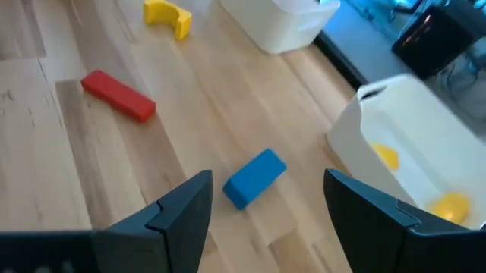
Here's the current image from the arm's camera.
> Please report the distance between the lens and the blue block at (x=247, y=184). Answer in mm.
233mm
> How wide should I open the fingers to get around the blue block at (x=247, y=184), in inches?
1.2in
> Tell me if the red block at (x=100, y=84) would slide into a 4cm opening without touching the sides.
Yes
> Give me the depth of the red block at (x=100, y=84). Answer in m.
0.261m
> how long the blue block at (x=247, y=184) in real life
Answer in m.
0.065m
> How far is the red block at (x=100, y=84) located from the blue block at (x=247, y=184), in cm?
18.9cm
